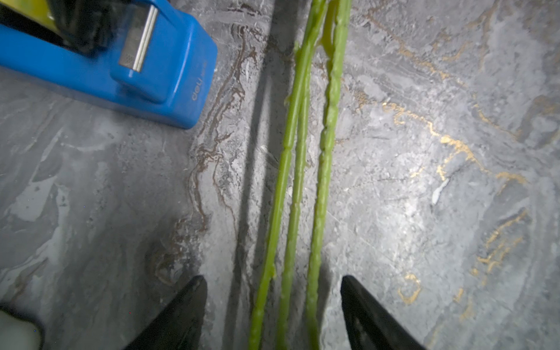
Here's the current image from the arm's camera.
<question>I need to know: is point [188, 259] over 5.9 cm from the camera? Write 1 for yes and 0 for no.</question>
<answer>1</answer>
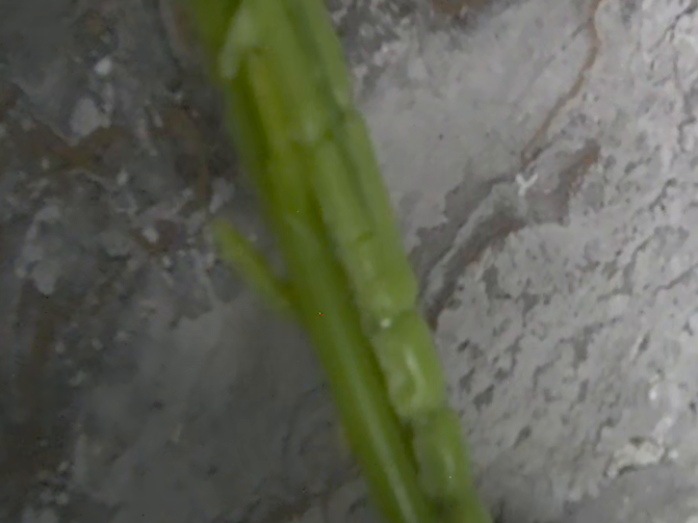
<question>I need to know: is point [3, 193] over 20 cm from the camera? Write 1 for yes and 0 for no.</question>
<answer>0</answer>
